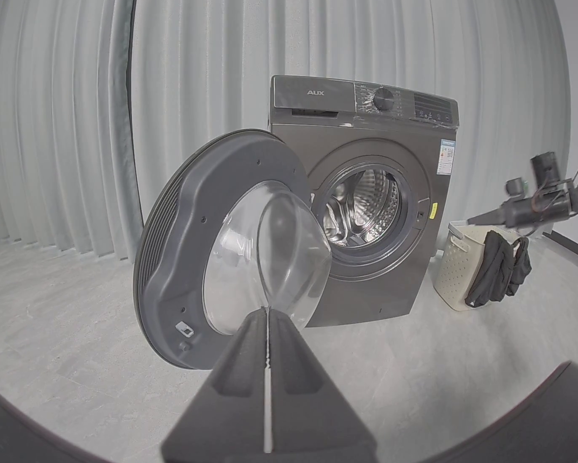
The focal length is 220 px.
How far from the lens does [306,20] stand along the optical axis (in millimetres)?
722

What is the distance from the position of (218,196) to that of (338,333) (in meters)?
0.762

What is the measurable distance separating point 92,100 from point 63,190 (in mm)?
553

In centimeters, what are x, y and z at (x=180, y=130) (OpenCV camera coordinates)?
(-47.7, -43.9, 82.3)

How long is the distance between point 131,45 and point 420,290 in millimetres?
1841

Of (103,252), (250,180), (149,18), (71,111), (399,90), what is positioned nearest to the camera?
(250,180)

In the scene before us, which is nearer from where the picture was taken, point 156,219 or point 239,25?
point 156,219

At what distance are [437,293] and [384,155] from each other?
0.849 m

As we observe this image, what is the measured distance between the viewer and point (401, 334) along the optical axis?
31.86 inches

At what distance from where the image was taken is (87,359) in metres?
0.531

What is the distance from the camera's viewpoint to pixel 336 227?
2.446ft

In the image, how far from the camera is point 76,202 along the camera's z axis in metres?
0.917

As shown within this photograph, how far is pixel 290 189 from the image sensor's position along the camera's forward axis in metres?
0.445

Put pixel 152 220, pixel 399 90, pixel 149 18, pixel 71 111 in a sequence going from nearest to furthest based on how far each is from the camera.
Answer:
pixel 152 220 < pixel 399 90 < pixel 149 18 < pixel 71 111

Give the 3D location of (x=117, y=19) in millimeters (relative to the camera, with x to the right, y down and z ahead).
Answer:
(-777, -955, 520)

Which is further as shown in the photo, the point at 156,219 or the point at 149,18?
the point at 149,18

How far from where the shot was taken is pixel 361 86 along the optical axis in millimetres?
489

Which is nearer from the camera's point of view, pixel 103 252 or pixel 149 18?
pixel 149 18

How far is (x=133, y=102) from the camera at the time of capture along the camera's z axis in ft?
2.340

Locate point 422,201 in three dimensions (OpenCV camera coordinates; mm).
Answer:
(437, -84, 661)

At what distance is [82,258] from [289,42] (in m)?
1.713

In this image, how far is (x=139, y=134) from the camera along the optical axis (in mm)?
790

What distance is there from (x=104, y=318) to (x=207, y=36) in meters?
1.314
